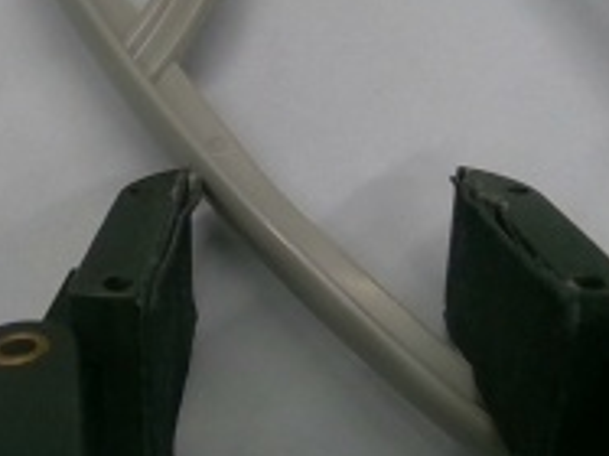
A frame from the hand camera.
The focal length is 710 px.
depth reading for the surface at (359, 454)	10.2 centimetres
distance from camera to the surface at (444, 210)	11.5 centimetres
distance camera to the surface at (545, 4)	12.9 centimetres
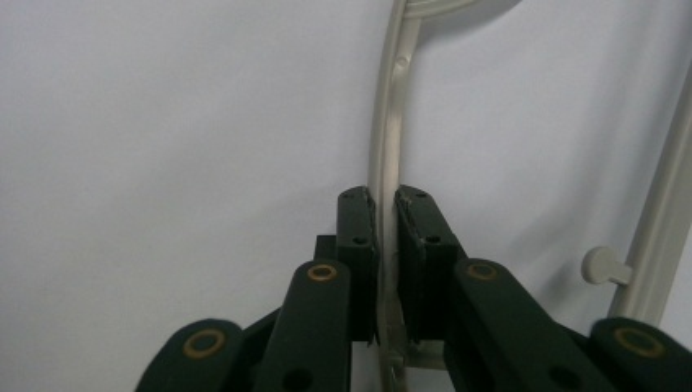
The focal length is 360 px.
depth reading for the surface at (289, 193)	11.3 centimetres
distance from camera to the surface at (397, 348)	8.8 centimetres
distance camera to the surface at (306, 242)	10.9 centimetres
